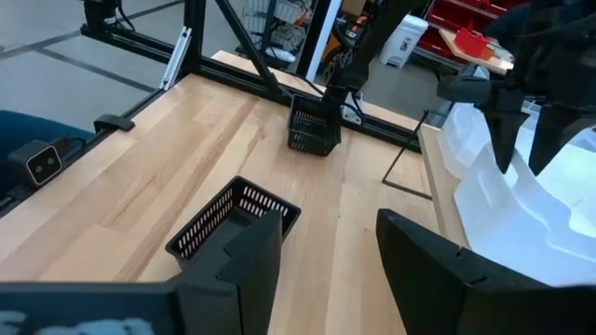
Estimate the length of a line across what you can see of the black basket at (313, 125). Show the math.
Physical span ≈ 12.3 cm
Opposite edges: (288, 121), (340, 131)
Apparent span = √((340 - 288)² + (131 - 121)²) = 53 px
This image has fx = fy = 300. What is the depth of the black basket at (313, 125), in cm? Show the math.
Depth = focal length · physical span / apparent span = 300 · 12.3 / 53 = 69.6 cm
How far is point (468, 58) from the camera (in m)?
2.138
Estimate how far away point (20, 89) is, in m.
1.693
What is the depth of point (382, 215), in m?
0.102
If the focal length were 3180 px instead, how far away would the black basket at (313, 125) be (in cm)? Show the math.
Depth = focal length · physical span / apparent span = 3180 · 12.3 / 53 = 738.0 cm
